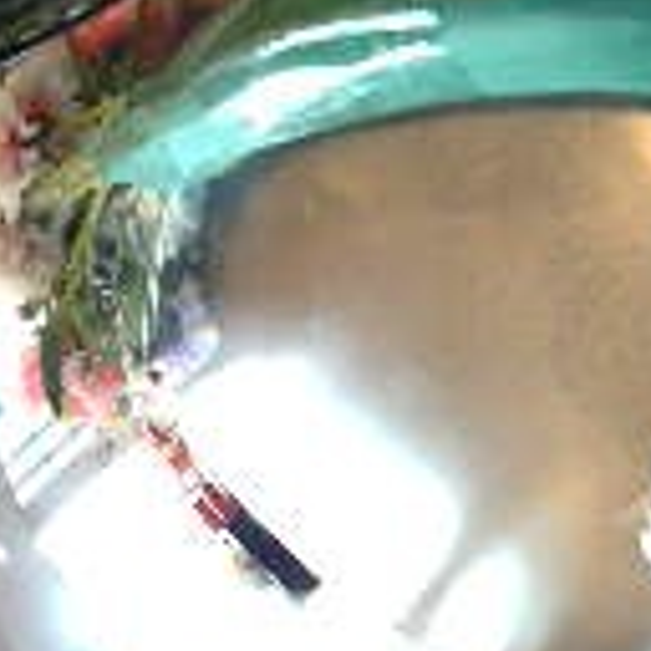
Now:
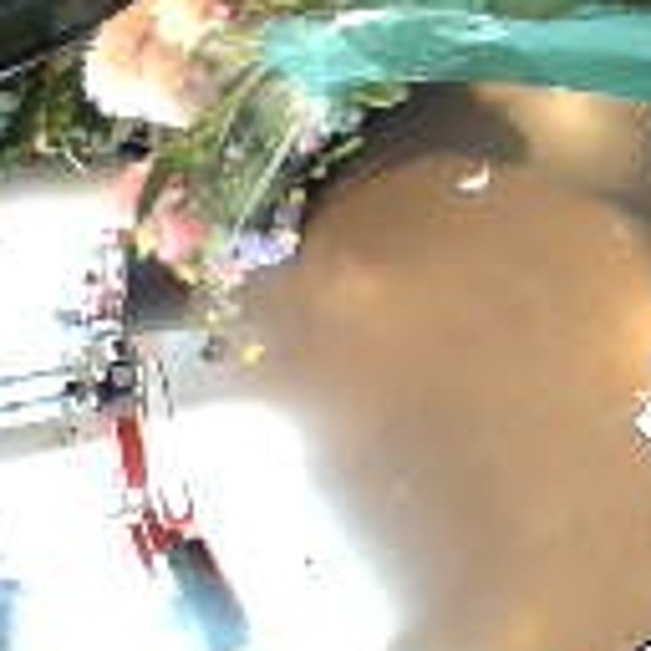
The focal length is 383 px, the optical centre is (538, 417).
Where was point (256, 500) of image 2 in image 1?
[253, 466]
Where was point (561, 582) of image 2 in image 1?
[549, 516]
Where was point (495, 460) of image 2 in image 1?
[423, 383]
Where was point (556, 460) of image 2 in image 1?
[493, 371]
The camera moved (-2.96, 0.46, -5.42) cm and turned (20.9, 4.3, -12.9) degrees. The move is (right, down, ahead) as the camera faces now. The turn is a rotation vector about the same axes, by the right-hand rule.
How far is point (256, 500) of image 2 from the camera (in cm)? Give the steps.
In image 1: (253, 466)
Lens distortion: too large to triangulate
Depth by eye ≈ 31.2 cm
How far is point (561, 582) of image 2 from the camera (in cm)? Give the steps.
In image 1: (549, 516)
Lens distortion: too large to triangulate
Depth by eye ≈ 16.9 cm
